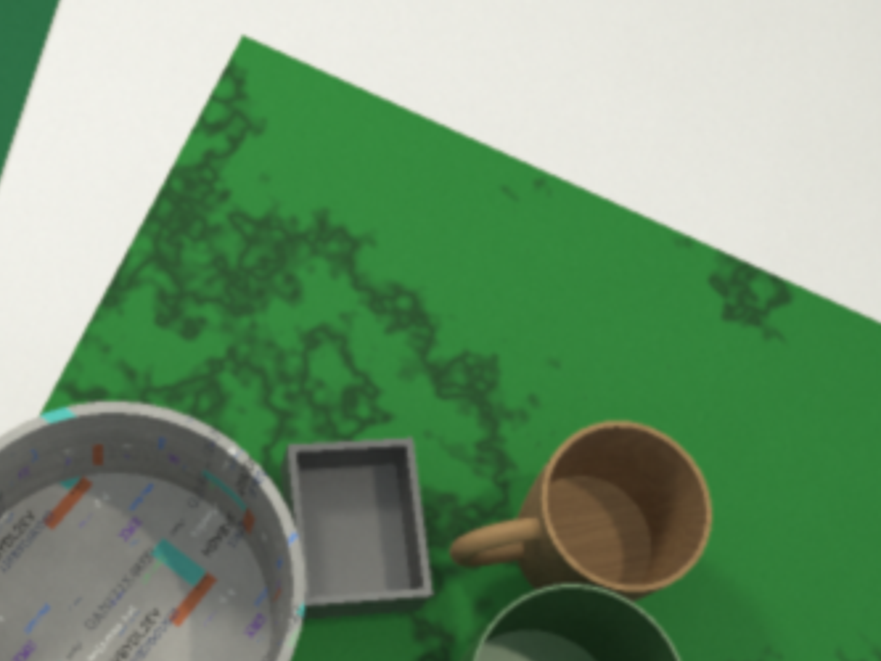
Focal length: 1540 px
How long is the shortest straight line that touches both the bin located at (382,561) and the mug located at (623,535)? About 1.0 cm.
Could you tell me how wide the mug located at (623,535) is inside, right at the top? About 7.2 cm.
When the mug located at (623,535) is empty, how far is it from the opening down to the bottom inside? About 6.2 cm.
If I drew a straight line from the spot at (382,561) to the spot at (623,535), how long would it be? About 11.6 cm.
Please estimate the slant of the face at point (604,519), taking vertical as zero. About 90°.
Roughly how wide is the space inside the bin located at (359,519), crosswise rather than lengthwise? About 5.0 cm.
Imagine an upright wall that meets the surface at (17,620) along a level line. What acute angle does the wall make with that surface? About 90°.
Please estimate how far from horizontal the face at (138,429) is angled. About 89°.
